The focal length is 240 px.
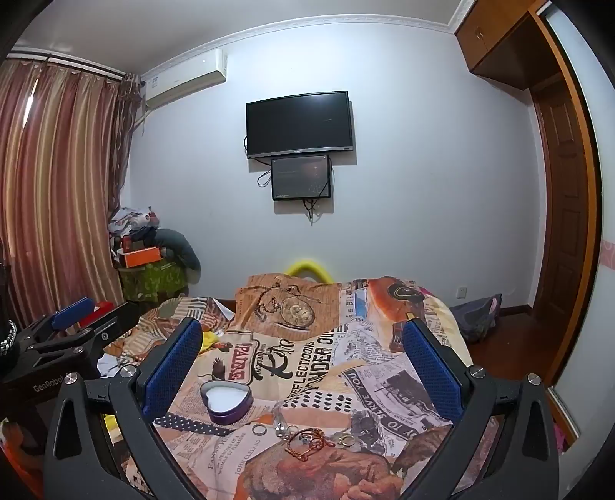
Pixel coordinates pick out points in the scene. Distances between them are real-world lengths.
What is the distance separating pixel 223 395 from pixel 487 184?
78.26 inches

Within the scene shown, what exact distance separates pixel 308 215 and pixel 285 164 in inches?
15.41

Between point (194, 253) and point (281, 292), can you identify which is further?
point (194, 253)

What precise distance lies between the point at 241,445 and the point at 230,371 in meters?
0.249

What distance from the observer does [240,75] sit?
1.481 m

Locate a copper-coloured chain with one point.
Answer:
[307, 440]

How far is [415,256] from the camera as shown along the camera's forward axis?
1.563 meters

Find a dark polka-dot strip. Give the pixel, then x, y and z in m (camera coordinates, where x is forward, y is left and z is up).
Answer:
(188, 425), at (0.314, 0.202, -0.311)

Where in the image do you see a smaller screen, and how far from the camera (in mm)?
(301, 177), 1518 mm

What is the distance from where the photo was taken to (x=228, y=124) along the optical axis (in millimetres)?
1602

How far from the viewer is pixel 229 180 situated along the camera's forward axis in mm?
1698

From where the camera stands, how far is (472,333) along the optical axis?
1234 mm

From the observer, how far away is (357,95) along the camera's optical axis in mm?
1379

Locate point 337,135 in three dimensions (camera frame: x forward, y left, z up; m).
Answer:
(1.419, -0.246, 0.783)

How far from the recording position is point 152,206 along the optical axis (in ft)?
6.173

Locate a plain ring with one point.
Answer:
(259, 429)

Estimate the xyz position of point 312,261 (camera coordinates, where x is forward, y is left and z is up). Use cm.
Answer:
(171.3, -8.9, -4.8)

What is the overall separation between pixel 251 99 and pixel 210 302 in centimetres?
148.6

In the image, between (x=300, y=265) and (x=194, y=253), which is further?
(x=194, y=253)

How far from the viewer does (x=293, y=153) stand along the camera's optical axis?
150.9cm

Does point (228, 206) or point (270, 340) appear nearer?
point (270, 340)
